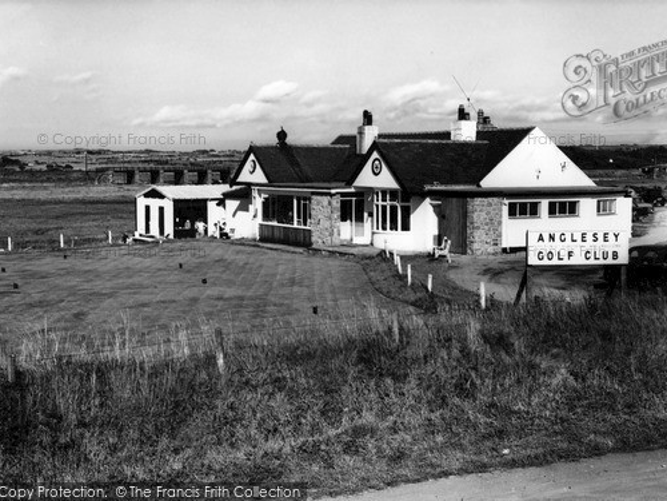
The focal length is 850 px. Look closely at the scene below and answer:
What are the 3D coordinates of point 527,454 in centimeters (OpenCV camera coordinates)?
(255, 268, 1116)

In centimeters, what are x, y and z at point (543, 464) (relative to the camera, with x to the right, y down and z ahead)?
(270, 274, 1093)

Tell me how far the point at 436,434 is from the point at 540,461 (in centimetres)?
145

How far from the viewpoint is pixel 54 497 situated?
9767 mm

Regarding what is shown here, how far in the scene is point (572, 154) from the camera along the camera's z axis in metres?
36.1

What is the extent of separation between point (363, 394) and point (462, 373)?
70.8 inches

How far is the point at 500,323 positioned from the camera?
1510 centimetres

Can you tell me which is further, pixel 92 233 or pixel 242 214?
pixel 92 233

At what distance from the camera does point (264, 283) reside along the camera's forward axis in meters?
26.2

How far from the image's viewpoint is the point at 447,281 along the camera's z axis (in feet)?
81.0

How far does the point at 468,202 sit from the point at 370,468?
72.3 ft

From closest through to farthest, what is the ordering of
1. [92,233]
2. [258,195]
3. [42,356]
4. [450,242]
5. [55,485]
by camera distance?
[55,485], [42,356], [450,242], [258,195], [92,233]

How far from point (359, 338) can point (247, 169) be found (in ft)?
92.9

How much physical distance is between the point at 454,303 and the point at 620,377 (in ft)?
18.7

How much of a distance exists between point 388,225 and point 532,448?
23179mm

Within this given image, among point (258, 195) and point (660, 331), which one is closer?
point (660, 331)

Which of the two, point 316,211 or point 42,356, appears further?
point 316,211

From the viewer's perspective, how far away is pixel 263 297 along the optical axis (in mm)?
23463

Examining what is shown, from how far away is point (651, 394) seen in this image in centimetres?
1327

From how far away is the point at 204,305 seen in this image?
72.9 ft

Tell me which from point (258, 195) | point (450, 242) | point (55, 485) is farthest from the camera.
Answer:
point (258, 195)

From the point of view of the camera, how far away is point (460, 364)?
44.9 ft

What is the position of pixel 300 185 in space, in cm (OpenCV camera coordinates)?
(-142, -283, 3699)
